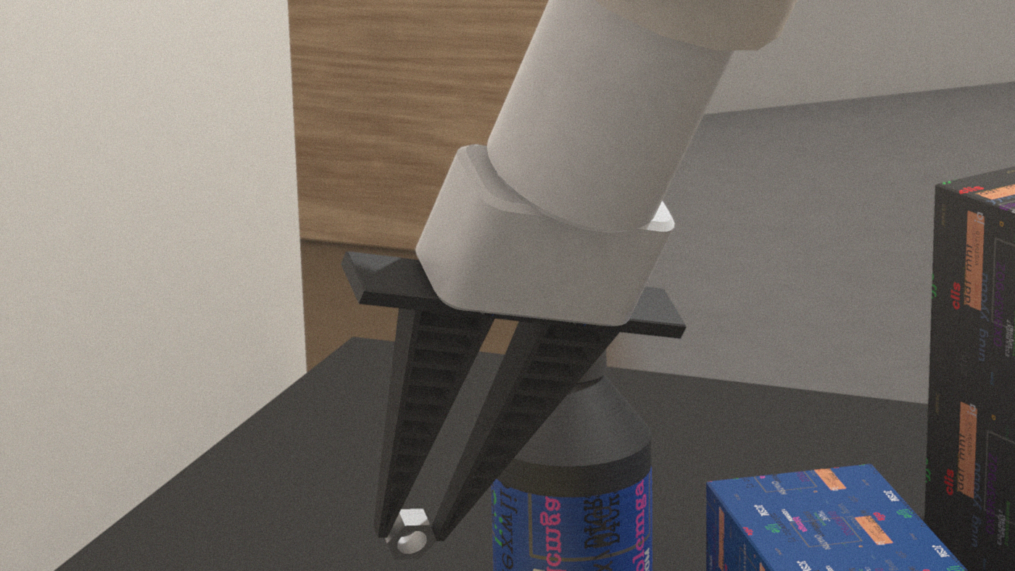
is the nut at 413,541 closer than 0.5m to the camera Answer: no
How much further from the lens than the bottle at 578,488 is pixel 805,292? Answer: Measured from the camera, pixel 805,292 sits behind the bottle at 578,488 by 2.30m.
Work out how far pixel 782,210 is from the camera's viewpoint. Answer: The distance from the camera to pixel 782,210 comes out to 3.66m.
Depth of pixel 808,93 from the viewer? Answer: The range from the camera to pixel 808,93 is 4.19m.
